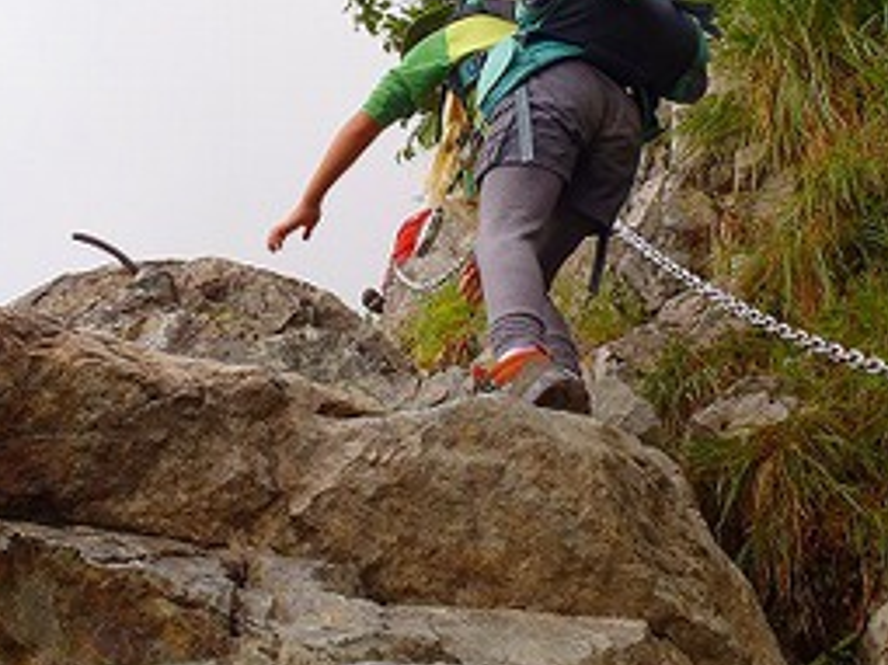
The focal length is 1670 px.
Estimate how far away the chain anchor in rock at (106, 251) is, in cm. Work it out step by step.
Edges: (73, 232), (140, 271)
Real size ≈ 24.2 cm
Apparent size = √((140 - 73)² + (271 - 232)²) = 78 px
Distance from the camera = focal length × real size / apparent size = 1670 × 24.2 / 78 = 518.1 cm
